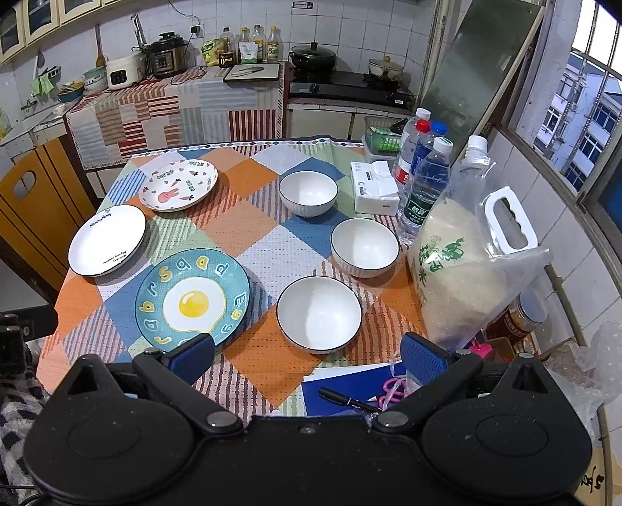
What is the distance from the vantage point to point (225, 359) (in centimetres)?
40.9

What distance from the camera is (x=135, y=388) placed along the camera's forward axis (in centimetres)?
7.8

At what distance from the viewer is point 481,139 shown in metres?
0.337

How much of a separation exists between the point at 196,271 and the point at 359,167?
42.5 cm

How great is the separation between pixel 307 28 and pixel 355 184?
144.3cm

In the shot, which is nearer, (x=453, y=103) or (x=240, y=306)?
(x=240, y=306)

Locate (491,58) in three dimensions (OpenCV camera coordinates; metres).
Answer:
(0.633, -0.727, 0.642)

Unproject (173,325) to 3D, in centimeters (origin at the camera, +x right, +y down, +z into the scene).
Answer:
(-21.9, 9.1, 42.9)

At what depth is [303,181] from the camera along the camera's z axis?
0.606 metres

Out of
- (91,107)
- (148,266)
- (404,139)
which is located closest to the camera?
(148,266)

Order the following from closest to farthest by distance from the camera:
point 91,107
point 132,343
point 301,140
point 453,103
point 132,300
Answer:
point 132,343 → point 132,300 → point 301,140 → point 453,103 → point 91,107

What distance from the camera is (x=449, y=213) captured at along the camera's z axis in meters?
0.387

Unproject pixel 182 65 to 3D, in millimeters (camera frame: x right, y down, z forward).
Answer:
(-756, -1221, 1298)

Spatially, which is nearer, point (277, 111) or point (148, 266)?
point (148, 266)

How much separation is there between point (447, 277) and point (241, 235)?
386mm

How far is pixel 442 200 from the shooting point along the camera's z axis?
1.313 ft

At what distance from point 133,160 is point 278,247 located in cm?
60.4

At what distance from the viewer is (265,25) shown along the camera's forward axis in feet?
4.125

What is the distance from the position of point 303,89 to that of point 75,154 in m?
1.161

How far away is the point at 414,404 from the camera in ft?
0.203

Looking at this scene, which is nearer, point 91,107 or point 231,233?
point 231,233

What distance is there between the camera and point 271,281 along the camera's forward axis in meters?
0.500

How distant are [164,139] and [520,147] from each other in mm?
1714
